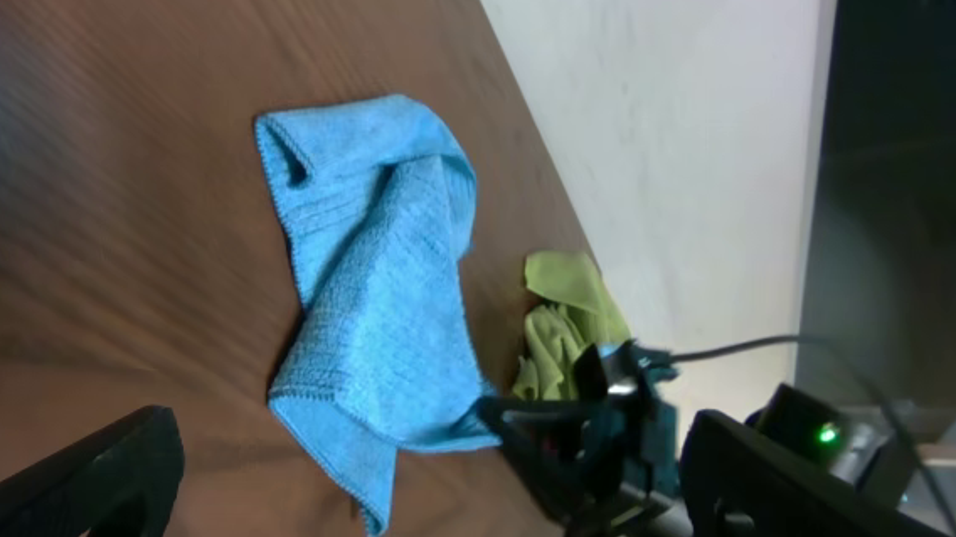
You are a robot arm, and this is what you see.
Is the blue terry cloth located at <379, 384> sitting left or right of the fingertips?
left
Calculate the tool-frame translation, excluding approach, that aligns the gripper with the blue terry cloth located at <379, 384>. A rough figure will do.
2 cm left / 12 cm down
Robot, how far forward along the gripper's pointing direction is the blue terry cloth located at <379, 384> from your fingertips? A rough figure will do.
15 cm
